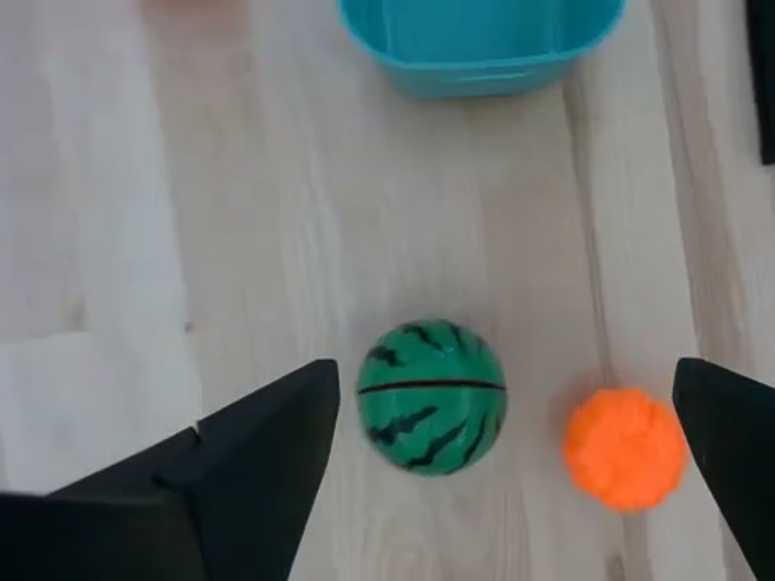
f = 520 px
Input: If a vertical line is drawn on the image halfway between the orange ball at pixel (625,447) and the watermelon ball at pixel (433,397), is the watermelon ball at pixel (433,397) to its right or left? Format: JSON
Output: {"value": "left"}
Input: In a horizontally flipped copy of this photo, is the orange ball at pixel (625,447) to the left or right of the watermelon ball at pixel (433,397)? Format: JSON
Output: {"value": "left"}
